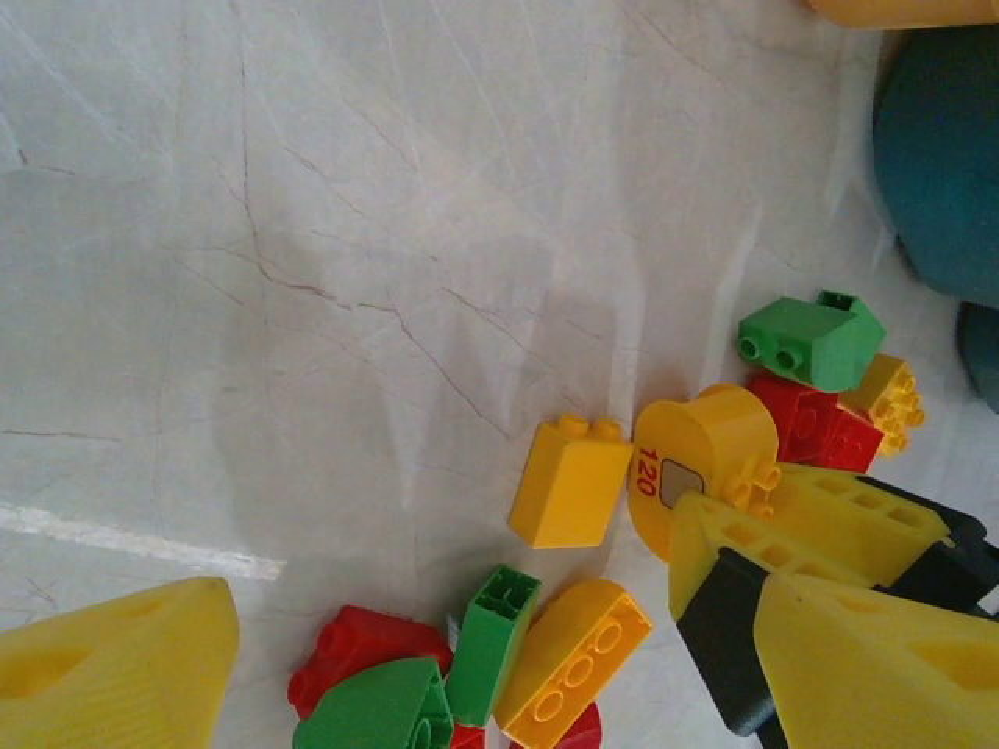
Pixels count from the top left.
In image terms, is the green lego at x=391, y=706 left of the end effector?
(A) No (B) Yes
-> (B)
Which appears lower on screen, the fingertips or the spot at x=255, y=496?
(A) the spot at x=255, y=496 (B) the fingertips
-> (B)
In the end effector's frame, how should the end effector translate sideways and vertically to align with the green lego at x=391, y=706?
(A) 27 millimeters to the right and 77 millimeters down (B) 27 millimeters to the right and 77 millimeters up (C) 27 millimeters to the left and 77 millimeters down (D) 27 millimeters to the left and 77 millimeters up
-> (C)
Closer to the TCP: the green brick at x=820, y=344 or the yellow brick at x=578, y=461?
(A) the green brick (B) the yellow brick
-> (B)
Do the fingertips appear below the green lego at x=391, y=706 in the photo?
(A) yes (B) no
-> (B)
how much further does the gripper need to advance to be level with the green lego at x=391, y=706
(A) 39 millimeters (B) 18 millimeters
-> (A)
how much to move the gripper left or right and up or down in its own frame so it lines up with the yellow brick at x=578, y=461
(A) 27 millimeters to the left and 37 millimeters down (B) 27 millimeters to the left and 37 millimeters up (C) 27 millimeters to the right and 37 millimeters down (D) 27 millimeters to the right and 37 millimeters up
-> (C)
